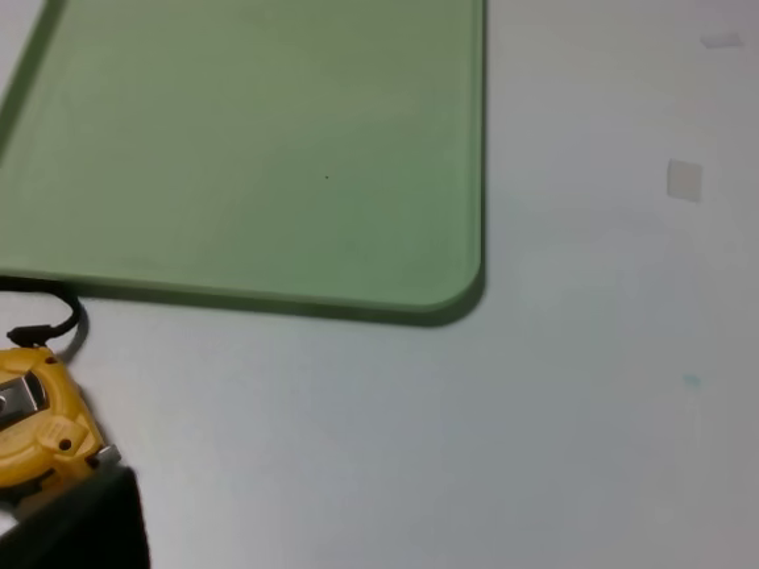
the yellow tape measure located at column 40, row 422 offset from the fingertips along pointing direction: 19.4 cm
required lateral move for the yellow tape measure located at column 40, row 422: left
